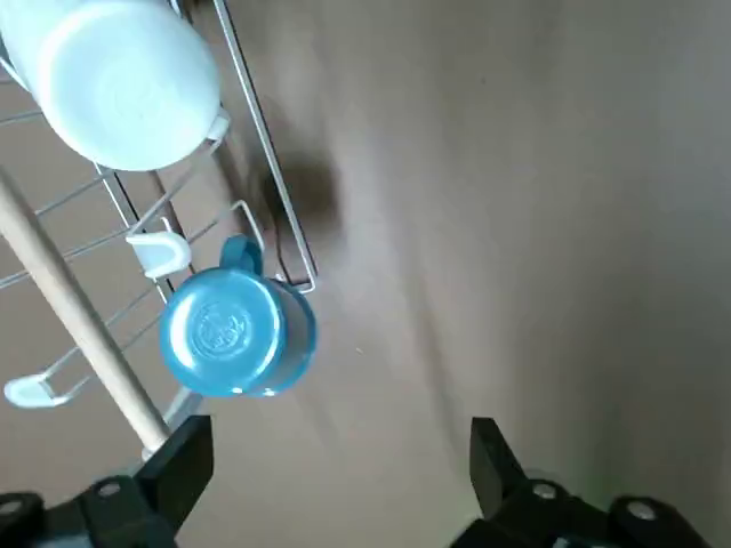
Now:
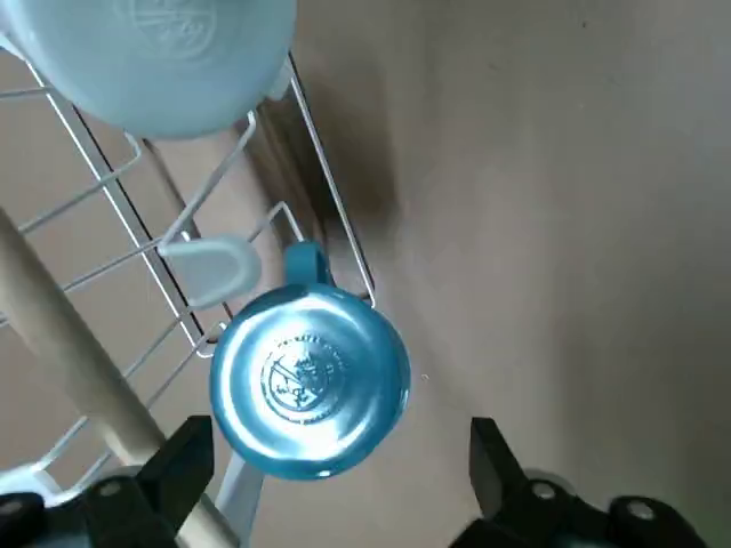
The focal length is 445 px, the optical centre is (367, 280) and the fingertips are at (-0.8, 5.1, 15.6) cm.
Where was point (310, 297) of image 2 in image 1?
[231, 277]
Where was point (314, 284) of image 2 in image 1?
[236, 269]
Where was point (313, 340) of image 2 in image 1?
[231, 306]
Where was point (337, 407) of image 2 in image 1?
[246, 350]
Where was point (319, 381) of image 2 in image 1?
[234, 332]
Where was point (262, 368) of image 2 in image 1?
[193, 321]
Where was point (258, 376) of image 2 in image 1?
[190, 326]
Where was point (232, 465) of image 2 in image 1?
[181, 392]
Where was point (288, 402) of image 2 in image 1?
[209, 347]
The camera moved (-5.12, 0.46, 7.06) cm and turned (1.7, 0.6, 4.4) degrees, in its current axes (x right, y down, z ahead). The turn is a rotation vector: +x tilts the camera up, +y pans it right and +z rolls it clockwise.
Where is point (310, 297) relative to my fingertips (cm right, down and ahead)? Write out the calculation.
In image 1: (231, 277)
Lens distortion: small
Corrected for the turn = (231, 277) rotated by (-1.7, -0.6, -4.4) degrees = (226, 301)
Disparity in x = 226 − 310 = -84 px
Pixels from centre = 226 − 367 = -141 px
Depth = (focal length × move right − pixels from centre × move ahead) / disparity = (445 × (-5.12) − (-141) × 7.06) / (-84) = (-2278.4 − (-995.46)) / (-84) = -1282.94 / (-84) = 15.3 cm
Right of the camera = (x − centre x) × depth / focal length = (310 − 367) × 15.3 / 445 = -2.0 cm
Down from the camera = (y − centre y) × depth / focal length = (297 − 280) × 15.3 / 445 = 0.6 cm
Offset = (right, down, depth) − fingertips = (-2.0, 0.6, 15.3) − (-0.8, 5.1, 15.6) = (-1.2, -4.5, -0.3) cm
Between the fingers? no
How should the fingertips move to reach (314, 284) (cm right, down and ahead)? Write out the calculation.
In image 1: (236, 269)
Lens distortion: small
Corrected for the turn = (236, 269) rotated by (-1.7, -0.6, -4.4) degrees = (231, 292)
Disparity in x = 231 − 314 = -83 px
Pixels from centre = 231 − 367 = -136 px
Depth = (focal length × move right − pixels from centre × move ahead) / disparity = (445 × (-5.12) − (-136) × 7.06) / (-83) = (-2278.4 − (-960.16)) / (-83) = -1318.24 / (-83) = 15.9 cm
Right of the camera = (x − centre x) × depth / focal length = (314 − 367) × 15.9 / 445 = -1.9 cm
Down from the camera = (y − centre y) × depth / focal length = (284 − 280) × 15.9 / 445 = 0.1 cm
Offset = (right, down, depth) − fingertips = (-1.9, 0.1, 15.9) − (-0.8, 5.1, 15.6) = (-1.1, -5.0, 0.3) cm
Between the fingers? no
